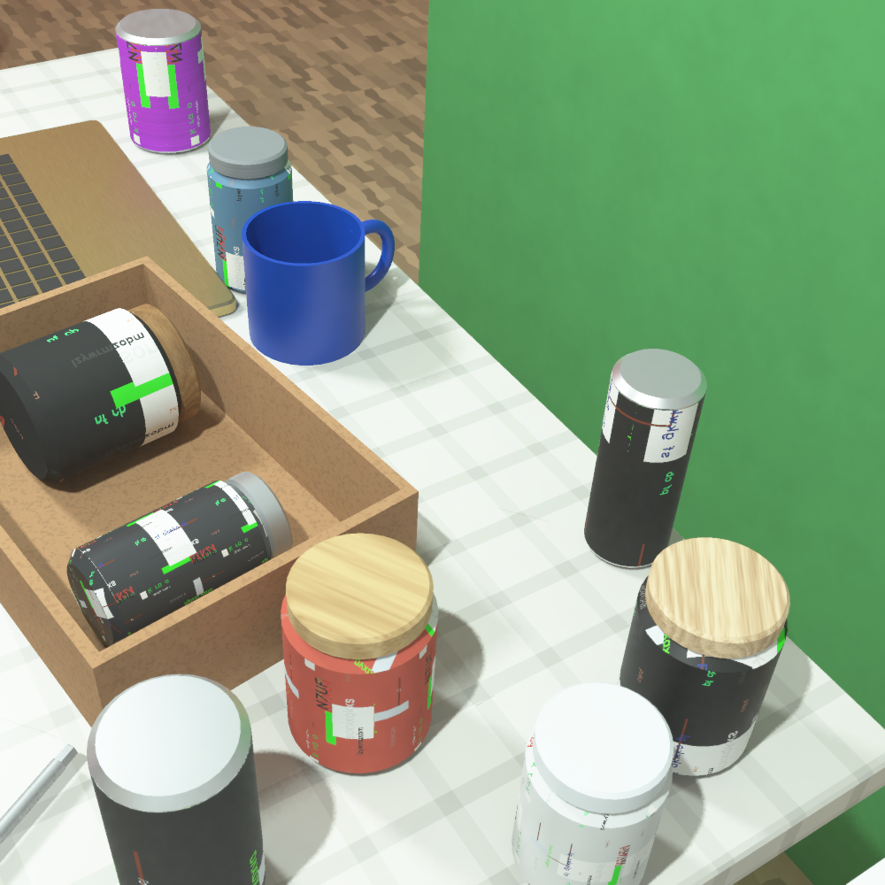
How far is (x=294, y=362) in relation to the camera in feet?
2.84

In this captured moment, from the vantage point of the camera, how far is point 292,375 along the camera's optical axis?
85.9cm

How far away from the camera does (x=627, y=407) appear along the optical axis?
2.140ft

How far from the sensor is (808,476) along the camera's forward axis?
1.16 metres

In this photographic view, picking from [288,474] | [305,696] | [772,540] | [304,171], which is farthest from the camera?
[304,171]

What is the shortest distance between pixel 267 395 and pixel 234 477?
0.08 m

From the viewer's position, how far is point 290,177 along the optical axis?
35.03 inches

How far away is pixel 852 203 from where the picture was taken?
3.277 ft

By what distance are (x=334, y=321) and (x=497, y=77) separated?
64.7 centimetres

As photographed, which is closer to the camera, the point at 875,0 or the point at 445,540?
the point at 445,540

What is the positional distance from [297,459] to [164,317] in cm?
12.5

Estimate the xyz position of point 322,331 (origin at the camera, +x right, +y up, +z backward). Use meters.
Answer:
(-0.086, 0.080, -0.851)

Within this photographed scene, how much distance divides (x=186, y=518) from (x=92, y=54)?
2.557ft

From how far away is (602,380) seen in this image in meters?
1.41

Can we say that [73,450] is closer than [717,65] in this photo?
Yes

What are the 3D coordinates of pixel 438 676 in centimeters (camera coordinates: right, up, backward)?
(-0.2, -13.1, -66.3)

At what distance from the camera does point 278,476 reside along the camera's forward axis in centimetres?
77.4
